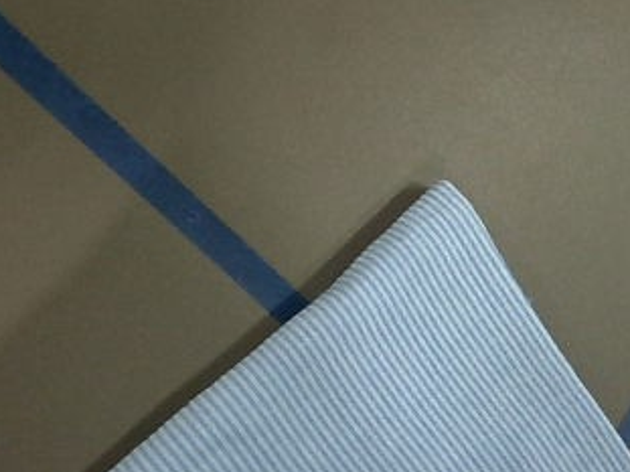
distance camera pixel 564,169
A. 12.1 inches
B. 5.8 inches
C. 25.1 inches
A
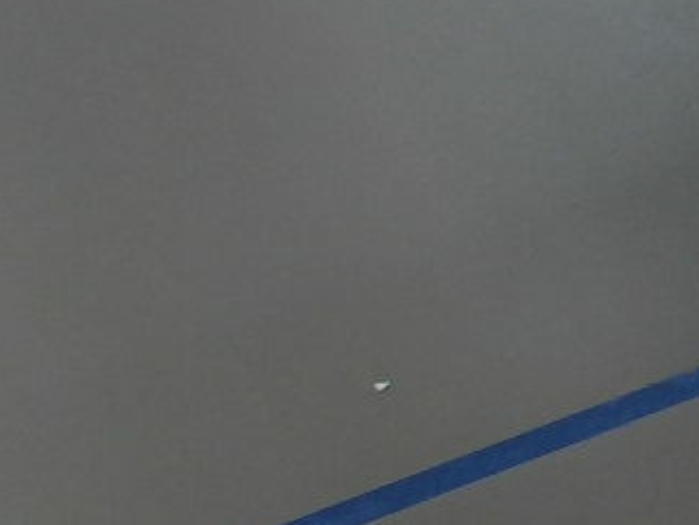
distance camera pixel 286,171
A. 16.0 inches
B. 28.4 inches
A
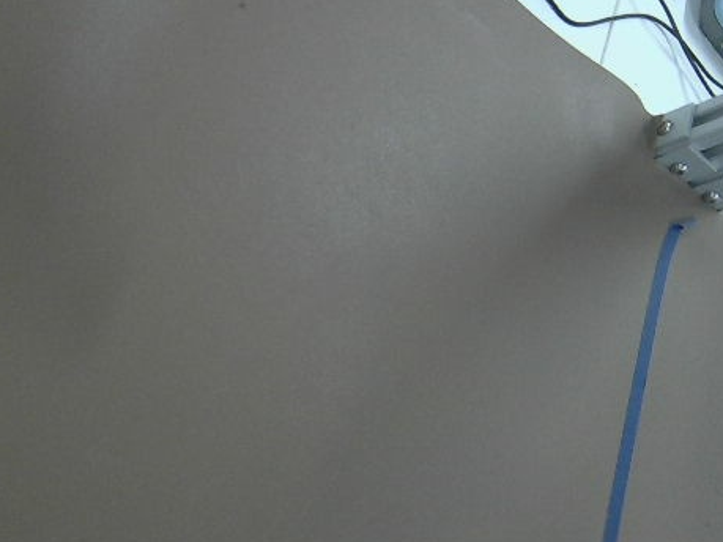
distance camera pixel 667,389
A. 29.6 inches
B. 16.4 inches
B
